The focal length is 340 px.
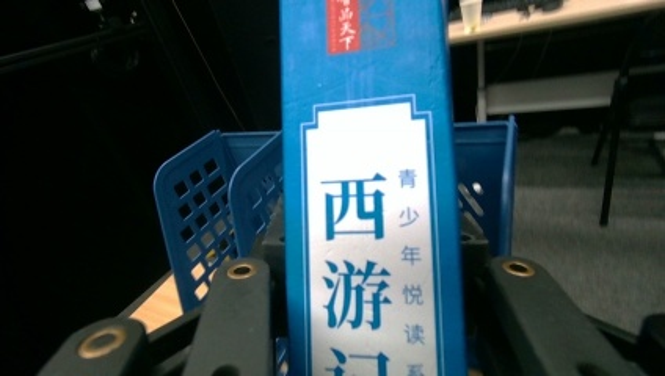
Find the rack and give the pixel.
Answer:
(212, 212)

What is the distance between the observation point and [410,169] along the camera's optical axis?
2.68 inches

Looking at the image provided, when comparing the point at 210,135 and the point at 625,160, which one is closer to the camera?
the point at 210,135

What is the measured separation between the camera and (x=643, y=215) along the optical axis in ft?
4.161

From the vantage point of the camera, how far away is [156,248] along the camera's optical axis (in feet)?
4.798

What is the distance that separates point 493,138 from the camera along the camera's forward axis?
0.218m

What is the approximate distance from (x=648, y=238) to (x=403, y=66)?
5.151 ft

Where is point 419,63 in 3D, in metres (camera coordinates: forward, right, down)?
(0.068, 0.018, -0.025)

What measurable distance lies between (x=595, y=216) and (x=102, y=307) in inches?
75.92

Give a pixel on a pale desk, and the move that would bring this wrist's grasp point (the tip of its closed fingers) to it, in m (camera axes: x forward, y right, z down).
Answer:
(549, 16), offset (1.016, 0.722, -0.586)

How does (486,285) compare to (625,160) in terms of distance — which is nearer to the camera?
(486,285)

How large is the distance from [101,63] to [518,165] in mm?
1865

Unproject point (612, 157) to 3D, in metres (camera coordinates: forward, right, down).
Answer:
(1.192, 0.994, -0.111)

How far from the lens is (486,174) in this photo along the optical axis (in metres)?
0.234

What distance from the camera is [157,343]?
0.212 ft

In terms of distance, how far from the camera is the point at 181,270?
294mm

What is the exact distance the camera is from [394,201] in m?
0.069

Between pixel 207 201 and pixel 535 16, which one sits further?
pixel 535 16

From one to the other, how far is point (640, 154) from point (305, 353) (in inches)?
81.84
